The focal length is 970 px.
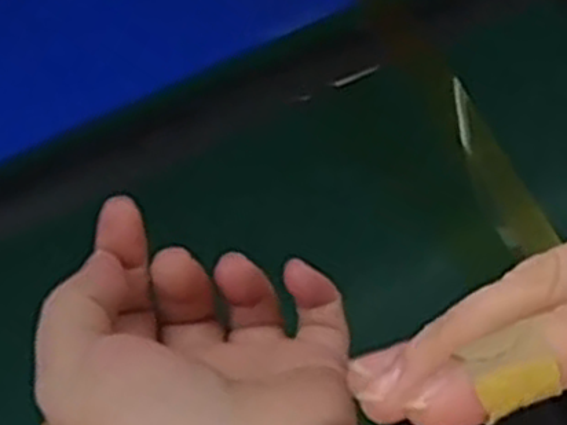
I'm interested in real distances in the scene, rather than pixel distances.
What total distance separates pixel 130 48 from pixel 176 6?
1.72 inches

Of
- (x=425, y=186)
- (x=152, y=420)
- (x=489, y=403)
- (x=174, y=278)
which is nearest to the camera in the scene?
(x=489, y=403)

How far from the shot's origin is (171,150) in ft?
1.852

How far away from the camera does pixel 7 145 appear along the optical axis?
66.0 cm

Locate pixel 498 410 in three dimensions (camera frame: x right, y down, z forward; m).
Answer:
(0.044, 0.041, 0.197)

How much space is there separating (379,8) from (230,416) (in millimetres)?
404

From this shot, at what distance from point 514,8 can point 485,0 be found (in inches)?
0.80

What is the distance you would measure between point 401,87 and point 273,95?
0.077 m

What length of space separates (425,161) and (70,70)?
0.880ft

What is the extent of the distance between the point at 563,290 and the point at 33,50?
1.788ft

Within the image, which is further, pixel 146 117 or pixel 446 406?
pixel 146 117

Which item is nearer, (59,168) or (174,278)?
(174,278)

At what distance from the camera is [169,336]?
32.6cm

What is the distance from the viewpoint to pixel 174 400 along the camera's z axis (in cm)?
25.1

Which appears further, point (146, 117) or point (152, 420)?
point (146, 117)

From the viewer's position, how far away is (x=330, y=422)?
24.7cm

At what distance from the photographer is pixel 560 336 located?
0.651 feet

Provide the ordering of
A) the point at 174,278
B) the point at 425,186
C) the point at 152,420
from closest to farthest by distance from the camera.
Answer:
the point at 152,420, the point at 174,278, the point at 425,186

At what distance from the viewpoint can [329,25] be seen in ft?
1.964

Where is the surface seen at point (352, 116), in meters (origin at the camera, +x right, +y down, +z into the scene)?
(0.041, -0.057, 0.572)

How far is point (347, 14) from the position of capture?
23.62 inches

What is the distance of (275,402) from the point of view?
0.256 metres

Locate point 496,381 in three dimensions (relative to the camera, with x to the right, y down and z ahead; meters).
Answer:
(0.043, 0.035, 0.195)
